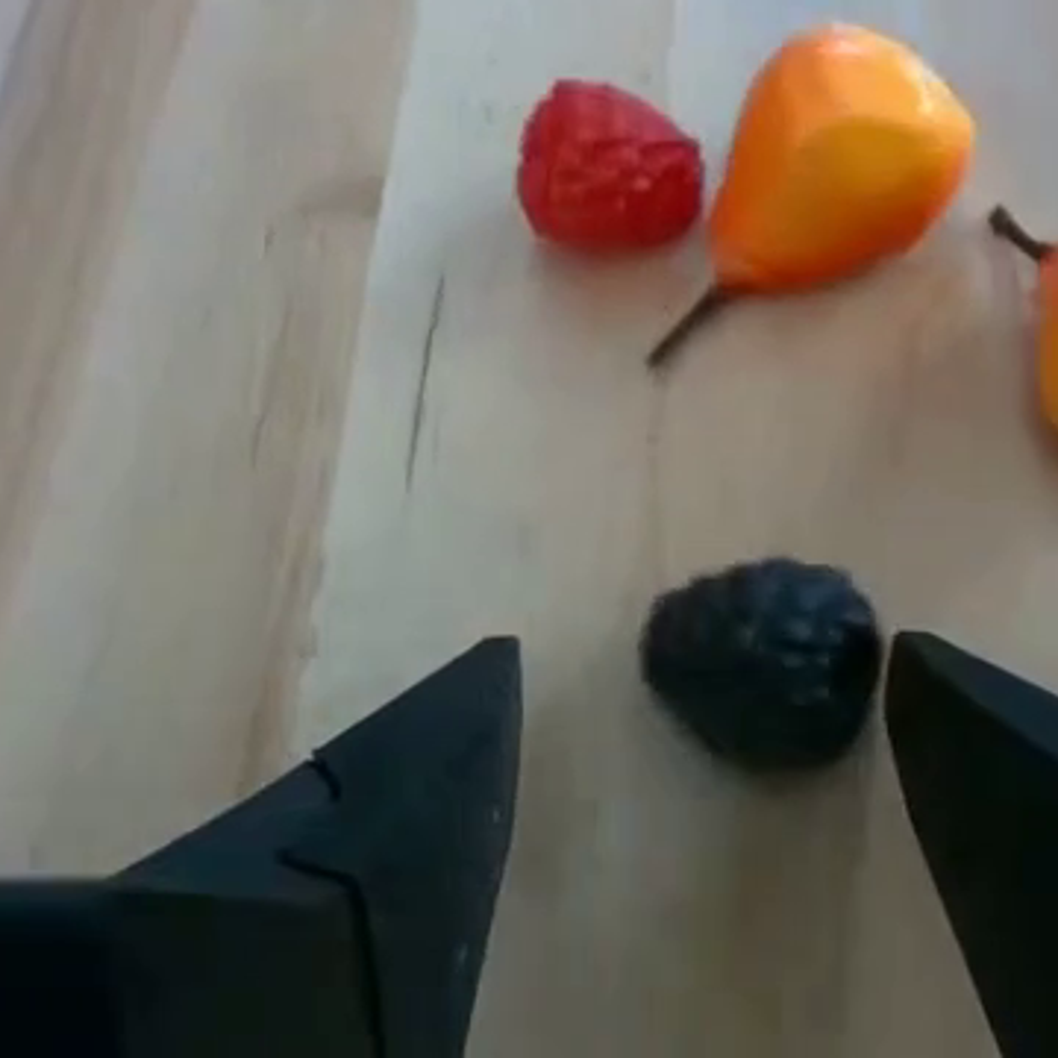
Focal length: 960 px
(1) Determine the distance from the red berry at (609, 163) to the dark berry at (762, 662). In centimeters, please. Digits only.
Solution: 7.1
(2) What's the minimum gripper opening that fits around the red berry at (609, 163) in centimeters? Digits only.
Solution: 2.6
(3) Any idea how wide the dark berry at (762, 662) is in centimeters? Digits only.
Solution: 2.7
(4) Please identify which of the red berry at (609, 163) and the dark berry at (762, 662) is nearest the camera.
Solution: dark berry
